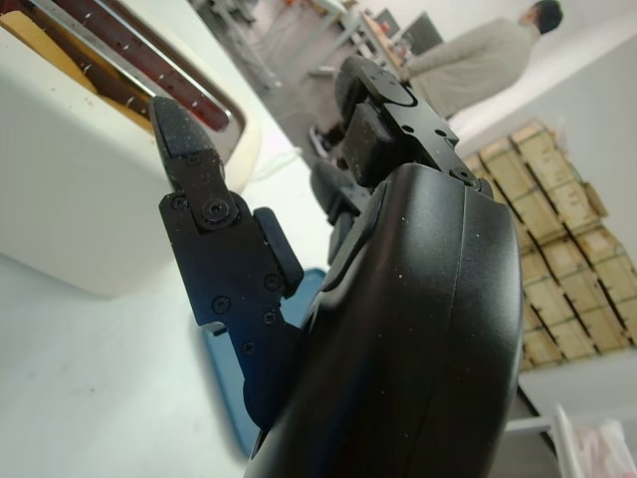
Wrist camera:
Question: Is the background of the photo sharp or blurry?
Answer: Somewhat blurry

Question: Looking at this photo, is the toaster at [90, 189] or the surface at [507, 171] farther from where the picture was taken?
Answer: Comparing how far the toaster at [90, 189] and the surface at [507, 171] are from the camera, the farther is the surface at [507, 171].

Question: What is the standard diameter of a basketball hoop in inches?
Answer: 18 inches

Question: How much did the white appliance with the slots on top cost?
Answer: The photo can't tell us what it cost.

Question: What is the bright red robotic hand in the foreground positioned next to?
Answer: The robotic hand is actually black, not bright red, and it's next to a white appliance with slots.

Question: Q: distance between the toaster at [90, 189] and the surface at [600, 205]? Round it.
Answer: Measured in 3D, the distance from the toaster at [90, 189] to the surface at [600, 205] is 12 feet.

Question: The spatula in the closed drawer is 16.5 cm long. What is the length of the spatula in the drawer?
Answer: 16.5 cm

